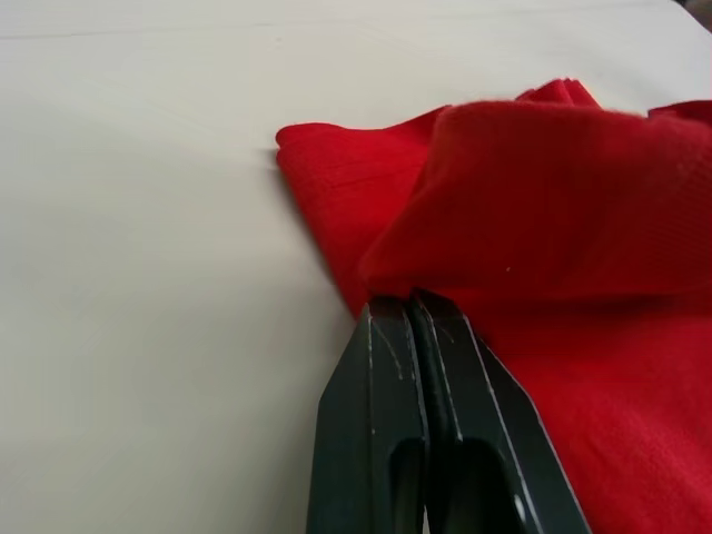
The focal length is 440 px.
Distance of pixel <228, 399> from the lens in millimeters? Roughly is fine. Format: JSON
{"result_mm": 88}
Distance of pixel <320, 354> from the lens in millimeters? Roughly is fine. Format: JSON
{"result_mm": 97}
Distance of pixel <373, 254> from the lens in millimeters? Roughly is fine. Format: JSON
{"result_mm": 90}
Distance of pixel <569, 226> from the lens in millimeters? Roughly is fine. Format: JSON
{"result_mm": 74}
